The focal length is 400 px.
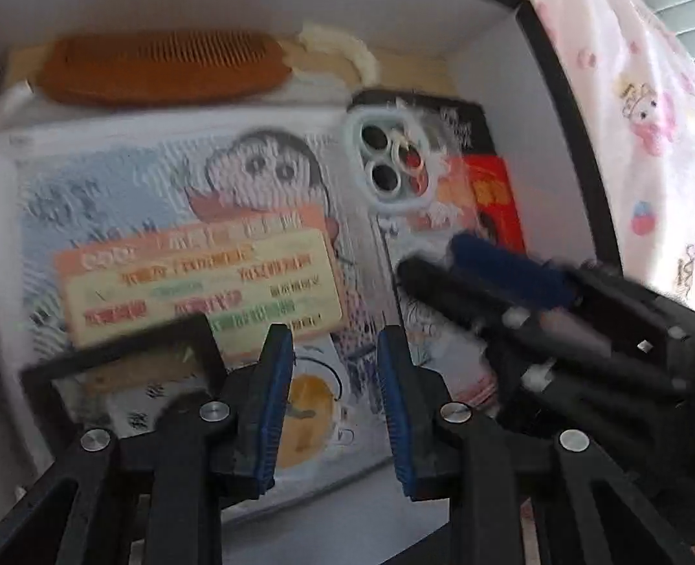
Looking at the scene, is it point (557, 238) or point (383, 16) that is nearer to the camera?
point (383, 16)

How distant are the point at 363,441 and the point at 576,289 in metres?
0.118

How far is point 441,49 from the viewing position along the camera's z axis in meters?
0.226

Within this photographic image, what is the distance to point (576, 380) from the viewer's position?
107mm

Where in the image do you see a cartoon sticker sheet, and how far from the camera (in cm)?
(140, 202), 13.6 cm

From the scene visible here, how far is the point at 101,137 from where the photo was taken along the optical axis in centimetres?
12.8

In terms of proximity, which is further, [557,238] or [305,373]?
[557,238]

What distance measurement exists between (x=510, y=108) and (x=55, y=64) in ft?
0.852

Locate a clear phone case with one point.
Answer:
(391, 163)

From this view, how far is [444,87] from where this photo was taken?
0.250 metres

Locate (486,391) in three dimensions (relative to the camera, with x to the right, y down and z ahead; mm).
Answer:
(82, 66, 221)

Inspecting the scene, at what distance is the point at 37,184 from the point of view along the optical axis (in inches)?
4.50

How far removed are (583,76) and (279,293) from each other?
0.371 m

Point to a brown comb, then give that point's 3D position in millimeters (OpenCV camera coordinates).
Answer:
(167, 77), at (-80, -90, 148)

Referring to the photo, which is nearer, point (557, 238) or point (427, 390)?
point (427, 390)

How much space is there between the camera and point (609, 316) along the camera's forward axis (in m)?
0.136

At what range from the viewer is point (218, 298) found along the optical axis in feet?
0.491

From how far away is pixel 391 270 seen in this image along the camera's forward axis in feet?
0.626

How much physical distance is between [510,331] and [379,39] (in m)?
0.175

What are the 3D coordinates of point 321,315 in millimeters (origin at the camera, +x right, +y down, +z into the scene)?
(-11, 14, 171)
